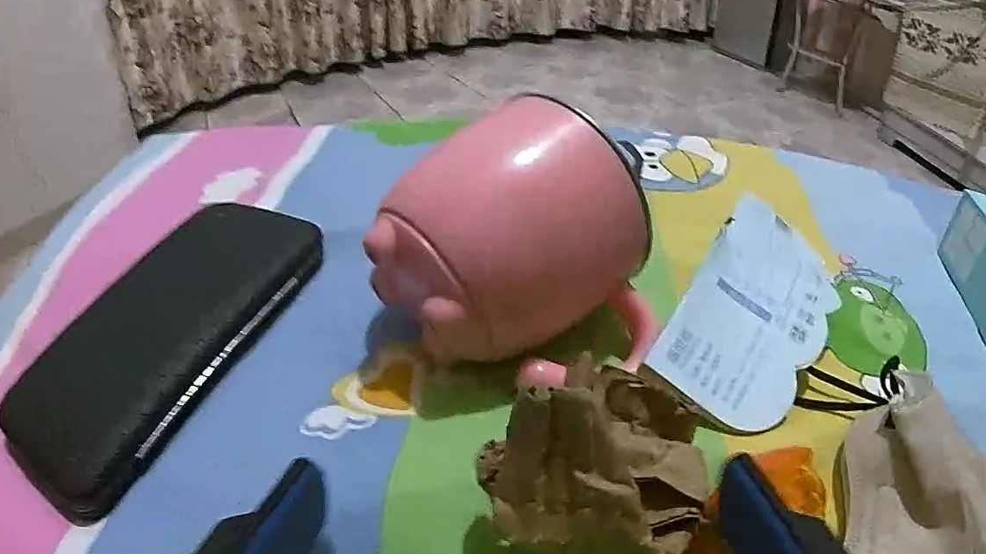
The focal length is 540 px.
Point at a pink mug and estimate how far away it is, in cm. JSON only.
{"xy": [516, 227], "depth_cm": 14.4}
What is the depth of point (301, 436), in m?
0.153
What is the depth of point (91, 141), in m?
1.088
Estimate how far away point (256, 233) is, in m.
0.212
